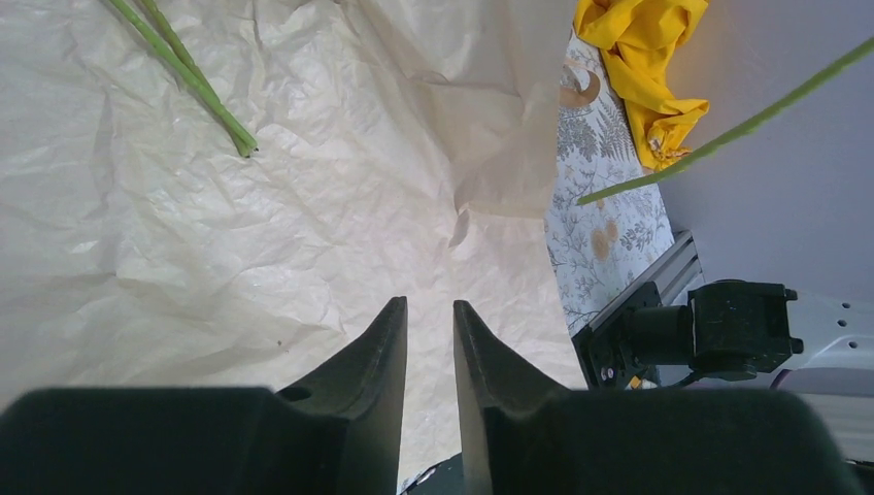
Operator question: is the paper @ x=204, y=263 to the gripper's left in this view?
Yes.
What's the depth of the paper @ x=204, y=263 in this frame, in centimeters?
21.7 cm.
